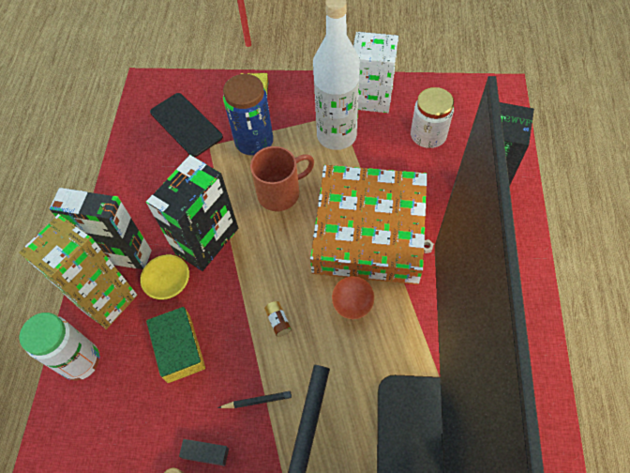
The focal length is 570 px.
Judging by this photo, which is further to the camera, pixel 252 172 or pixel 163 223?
pixel 252 172

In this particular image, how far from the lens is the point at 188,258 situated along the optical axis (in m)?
0.949

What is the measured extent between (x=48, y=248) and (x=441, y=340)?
54.6cm

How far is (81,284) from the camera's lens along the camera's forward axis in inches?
31.70

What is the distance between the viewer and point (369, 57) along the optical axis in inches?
39.52

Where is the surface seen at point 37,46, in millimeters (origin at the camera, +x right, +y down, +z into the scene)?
(-1255, -858, 2576)

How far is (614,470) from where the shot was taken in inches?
65.13

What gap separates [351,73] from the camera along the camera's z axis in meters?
0.914

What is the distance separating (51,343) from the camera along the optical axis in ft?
2.517

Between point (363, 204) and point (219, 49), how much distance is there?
5.985 ft

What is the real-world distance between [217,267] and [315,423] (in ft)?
1.153

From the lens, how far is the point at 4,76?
8.184 ft

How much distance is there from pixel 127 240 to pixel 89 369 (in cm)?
20.3

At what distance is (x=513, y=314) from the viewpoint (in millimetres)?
451

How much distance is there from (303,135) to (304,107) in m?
0.070

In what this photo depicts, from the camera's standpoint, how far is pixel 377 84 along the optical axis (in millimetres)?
1052

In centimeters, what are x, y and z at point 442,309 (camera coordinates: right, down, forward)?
(17.5, 9.9, 78.0)

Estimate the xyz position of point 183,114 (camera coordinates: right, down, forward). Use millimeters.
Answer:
(-259, -240, 1121)

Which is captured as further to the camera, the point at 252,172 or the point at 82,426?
the point at 252,172

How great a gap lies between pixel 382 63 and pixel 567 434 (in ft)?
2.169
